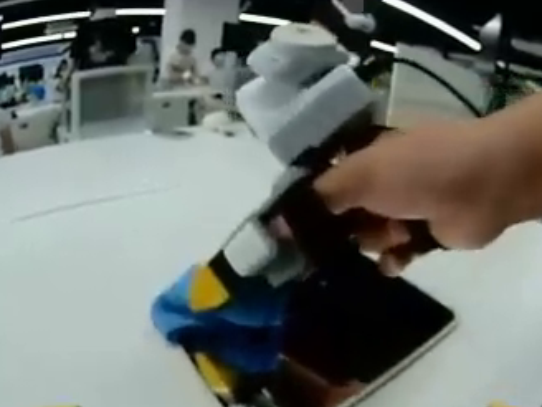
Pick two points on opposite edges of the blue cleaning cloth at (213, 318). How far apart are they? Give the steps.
Real size: about 10.4 cm
Endpoints: (152, 305), (282, 333)
Size in pixels = sqrt((282 - 152)^2 + (333 - 305)^2) = 133 px
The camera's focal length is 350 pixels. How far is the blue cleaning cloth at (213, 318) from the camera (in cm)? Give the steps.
Depth = focal length * real size / size in pixels = 350 * 10.4 / 133 = 27.4 cm
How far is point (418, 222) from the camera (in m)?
0.18
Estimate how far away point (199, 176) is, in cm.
63.5
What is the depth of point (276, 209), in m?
0.18
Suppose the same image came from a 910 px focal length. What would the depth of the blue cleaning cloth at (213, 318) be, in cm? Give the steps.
Depth = focal length * real size / size in pixels = 910 * 10.4 / 133 = 71.2 cm
